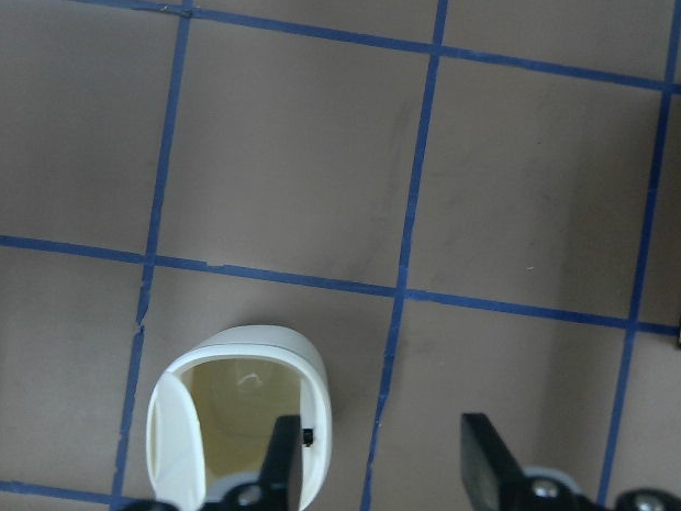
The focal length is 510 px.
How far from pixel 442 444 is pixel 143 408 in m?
0.30

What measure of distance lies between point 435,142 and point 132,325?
34.3 centimetres

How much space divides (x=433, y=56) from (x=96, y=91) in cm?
32.2

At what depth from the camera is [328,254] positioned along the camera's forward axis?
49.5cm

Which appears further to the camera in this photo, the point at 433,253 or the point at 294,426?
the point at 433,253

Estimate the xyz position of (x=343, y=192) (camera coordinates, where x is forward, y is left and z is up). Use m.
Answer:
(0.493, -0.003, 0.061)

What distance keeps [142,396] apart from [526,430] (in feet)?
1.25

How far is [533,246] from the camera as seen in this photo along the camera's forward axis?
49.9 cm

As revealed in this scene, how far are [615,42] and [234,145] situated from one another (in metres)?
0.39

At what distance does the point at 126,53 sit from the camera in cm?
48.0

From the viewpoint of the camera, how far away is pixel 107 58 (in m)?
0.48

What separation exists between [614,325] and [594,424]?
10.2cm

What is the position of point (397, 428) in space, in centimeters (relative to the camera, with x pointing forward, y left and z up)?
(50.3, -5.6, -17.1)

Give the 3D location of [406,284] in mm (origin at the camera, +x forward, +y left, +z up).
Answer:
(498, -65, -28)

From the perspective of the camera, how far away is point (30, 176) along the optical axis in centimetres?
48.2

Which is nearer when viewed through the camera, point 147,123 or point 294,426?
point 294,426

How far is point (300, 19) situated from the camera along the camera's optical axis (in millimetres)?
485

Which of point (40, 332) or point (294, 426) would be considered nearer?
point (294, 426)

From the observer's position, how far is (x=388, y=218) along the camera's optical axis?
0.49 m

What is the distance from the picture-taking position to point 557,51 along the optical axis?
492mm

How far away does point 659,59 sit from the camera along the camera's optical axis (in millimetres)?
495
